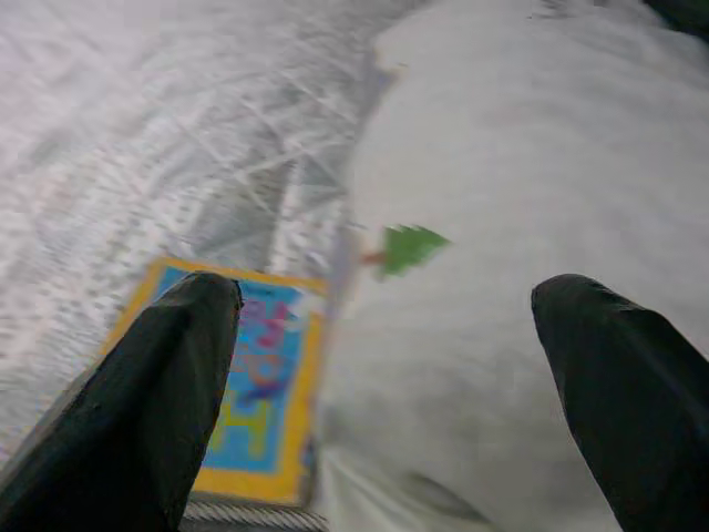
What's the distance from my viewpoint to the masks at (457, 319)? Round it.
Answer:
I can't see the masks here.
Give the pixel coordinates of the book.
Answer:
(248, 400)
Can the camera see the pillow right now? Return a boolean.
Answer:
true
What's the distance from my viewpoint to the spot at (355, 237)? Round it.
Answer:
32cm
